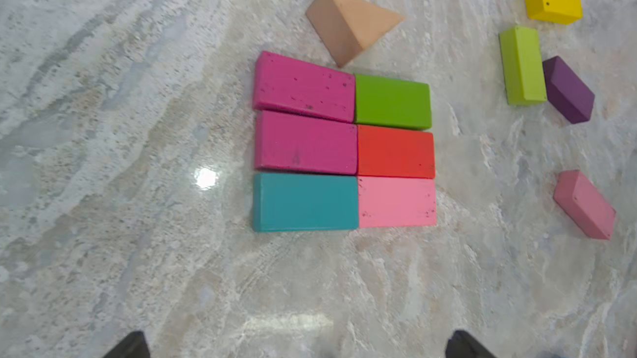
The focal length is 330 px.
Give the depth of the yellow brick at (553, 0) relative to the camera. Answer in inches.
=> 12 in
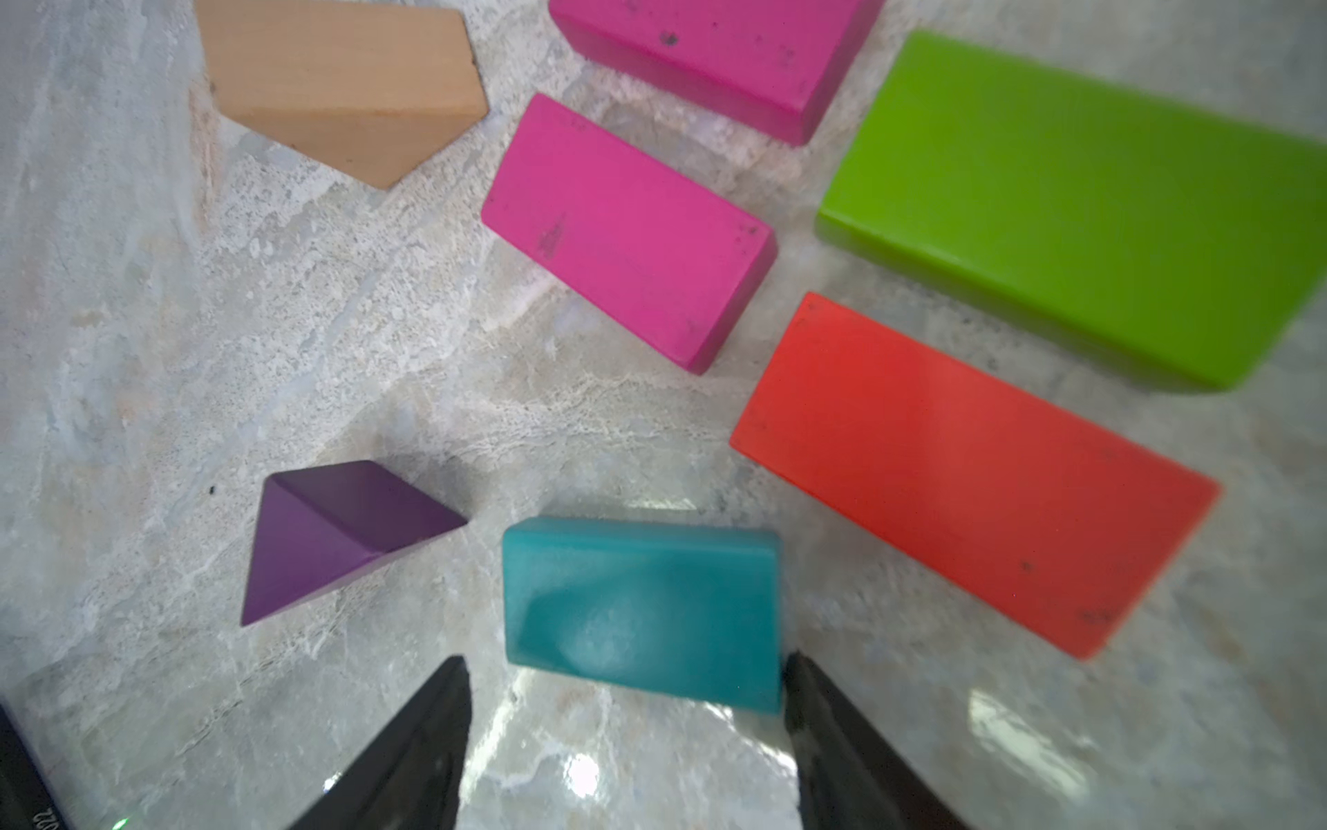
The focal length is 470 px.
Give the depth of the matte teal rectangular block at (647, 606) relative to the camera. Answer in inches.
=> 4 in
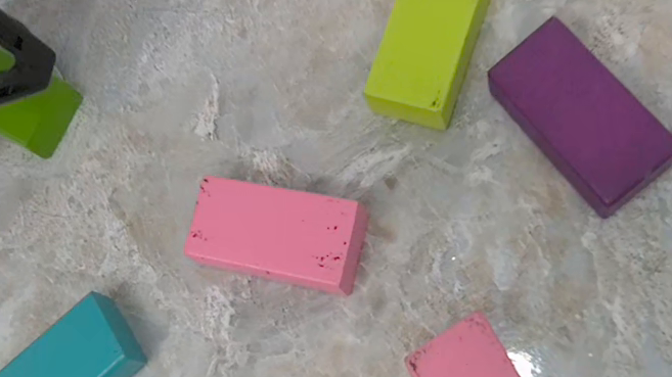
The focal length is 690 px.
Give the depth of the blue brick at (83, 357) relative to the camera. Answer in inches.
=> 10 in
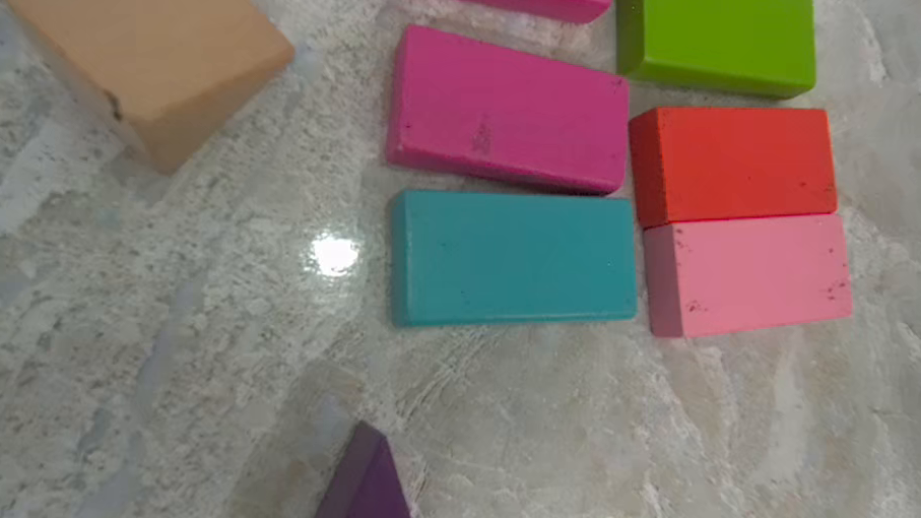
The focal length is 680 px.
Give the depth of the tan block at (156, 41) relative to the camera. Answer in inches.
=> 5 in
